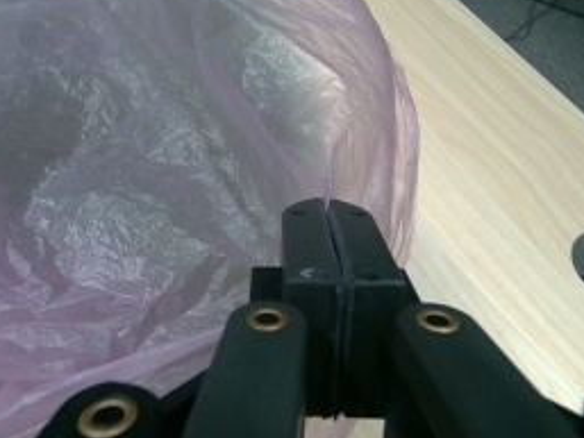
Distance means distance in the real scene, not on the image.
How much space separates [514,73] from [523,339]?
22.6 centimetres

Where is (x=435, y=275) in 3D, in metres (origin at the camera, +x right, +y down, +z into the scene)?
(0.094, 0.037, 0.332)

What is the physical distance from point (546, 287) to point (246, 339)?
1.045 ft

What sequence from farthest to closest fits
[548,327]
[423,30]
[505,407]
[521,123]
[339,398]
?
[423,30] > [521,123] > [548,327] > [339,398] > [505,407]

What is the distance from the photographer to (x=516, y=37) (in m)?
1.395

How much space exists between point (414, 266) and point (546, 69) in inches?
49.78

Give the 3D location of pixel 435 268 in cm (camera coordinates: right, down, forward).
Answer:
(9.5, 3.3, 33.4)

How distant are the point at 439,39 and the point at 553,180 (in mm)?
156

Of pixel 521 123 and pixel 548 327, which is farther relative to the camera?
pixel 521 123

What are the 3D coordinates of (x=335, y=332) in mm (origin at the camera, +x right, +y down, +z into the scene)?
(7, 18, 79)

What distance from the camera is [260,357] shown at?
62 millimetres

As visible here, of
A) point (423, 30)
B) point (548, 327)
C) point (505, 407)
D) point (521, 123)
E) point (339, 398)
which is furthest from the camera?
point (423, 30)

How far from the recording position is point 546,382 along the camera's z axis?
0.999ft

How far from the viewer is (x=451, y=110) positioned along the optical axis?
15.59 inches

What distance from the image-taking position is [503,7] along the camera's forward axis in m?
1.446

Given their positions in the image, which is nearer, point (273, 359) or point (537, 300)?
point (273, 359)

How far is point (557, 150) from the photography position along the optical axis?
0.383 meters

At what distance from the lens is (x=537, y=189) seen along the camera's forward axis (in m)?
0.366

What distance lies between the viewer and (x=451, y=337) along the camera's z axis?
67 millimetres

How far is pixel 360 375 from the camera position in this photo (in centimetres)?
8.0

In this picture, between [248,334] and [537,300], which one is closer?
[248,334]

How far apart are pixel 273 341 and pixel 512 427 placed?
2.9cm

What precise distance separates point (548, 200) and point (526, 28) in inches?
50.25
